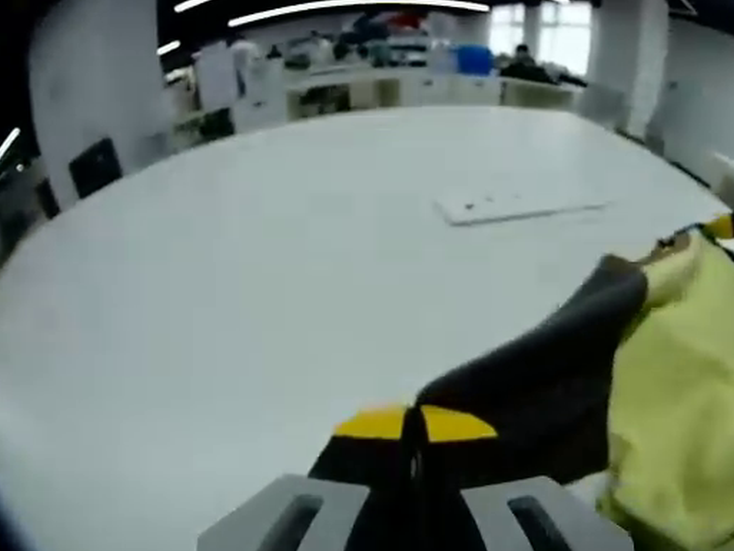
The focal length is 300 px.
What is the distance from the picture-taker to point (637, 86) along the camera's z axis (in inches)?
78.04

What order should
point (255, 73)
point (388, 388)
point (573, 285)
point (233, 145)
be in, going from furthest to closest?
point (255, 73) > point (233, 145) > point (573, 285) > point (388, 388)

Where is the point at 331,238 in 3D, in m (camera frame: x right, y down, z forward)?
(-0.035, -0.036, 0.290)

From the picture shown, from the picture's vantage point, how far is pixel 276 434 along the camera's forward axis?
15.2 cm

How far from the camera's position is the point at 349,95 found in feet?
12.915

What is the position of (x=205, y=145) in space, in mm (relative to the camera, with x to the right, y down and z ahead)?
(-463, -356, 708)

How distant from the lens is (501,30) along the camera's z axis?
386.9cm

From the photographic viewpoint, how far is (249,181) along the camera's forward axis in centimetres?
43.7

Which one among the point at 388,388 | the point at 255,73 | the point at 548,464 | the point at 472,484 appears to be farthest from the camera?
the point at 255,73

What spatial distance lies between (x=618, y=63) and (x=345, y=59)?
4.498 metres

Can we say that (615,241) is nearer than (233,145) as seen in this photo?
Yes

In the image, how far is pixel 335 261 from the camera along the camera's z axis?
26.3 cm

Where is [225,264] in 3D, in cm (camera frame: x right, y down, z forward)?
(-14.2, -1.1, 28.0)

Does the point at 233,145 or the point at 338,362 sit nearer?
the point at 338,362

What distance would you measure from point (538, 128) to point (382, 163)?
1.497 feet

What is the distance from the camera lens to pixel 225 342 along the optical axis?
0.206 m

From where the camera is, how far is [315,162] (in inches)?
18.05

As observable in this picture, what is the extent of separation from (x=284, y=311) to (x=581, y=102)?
250.9cm

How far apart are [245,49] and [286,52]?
6.747 feet

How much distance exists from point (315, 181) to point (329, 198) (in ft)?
0.212

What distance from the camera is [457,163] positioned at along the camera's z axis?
408mm

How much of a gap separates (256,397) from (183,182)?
0.512 metres

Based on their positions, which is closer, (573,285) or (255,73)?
(573,285)
